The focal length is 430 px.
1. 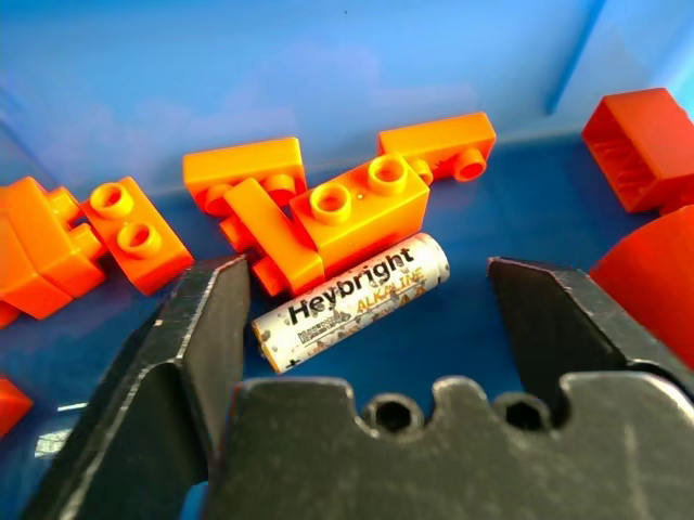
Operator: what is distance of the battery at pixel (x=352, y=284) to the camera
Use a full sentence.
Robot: The depth of the battery at pixel (x=352, y=284) is 104 mm.
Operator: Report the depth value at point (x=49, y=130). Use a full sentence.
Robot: Along the camera's viewing axis, point (x=49, y=130) is 101 mm out.
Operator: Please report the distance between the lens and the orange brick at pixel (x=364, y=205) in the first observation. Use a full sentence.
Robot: The distance between the lens and the orange brick at pixel (x=364, y=205) in the first observation is 102 mm.
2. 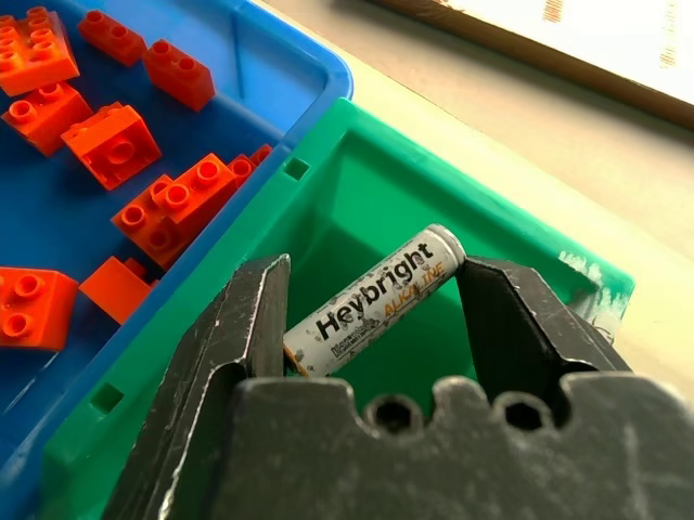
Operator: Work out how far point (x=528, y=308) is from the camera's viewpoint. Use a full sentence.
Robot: The estimated depth of point (x=528, y=308) from the camera is 71 mm.
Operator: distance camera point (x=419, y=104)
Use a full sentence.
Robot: Looking through the camera, point (x=419, y=104) is about 223 mm away.
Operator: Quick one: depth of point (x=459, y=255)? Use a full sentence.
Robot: Measured from the camera, point (x=459, y=255) is 108 mm away.
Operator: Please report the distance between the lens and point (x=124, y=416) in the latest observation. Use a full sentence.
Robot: The estimated depth of point (x=124, y=416) in the latest observation from the camera is 103 mm.
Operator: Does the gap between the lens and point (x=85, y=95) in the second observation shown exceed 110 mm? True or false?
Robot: True
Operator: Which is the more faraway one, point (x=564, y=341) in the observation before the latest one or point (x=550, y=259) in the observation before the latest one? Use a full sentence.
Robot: Given point (x=564, y=341) in the observation before the latest one and point (x=550, y=259) in the observation before the latest one, the farther one from the lens is point (x=550, y=259) in the observation before the latest one.
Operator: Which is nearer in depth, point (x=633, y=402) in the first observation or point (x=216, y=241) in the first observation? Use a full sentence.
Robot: Comparing how far point (x=633, y=402) in the first observation and point (x=216, y=241) in the first observation are from the camera, the nearer is point (x=633, y=402) in the first observation.
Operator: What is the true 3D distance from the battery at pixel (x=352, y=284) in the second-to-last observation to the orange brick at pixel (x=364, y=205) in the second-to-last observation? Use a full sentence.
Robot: Taking depth into account, the battery at pixel (x=352, y=284) in the second-to-last observation and the orange brick at pixel (x=364, y=205) in the second-to-last observation are 20 mm apart.
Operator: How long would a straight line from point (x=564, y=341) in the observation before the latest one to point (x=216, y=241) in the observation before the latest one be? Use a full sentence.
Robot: Taking depth into account, point (x=564, y=341) in the observation before the latest one and point (x=216, y=241) in the observation before the latest one are 89 mm apart.
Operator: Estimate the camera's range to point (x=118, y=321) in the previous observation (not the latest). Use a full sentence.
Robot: By my estimate, point (x=118, y=321) in the previous observation (not the latest) is 109 mm from the camera.
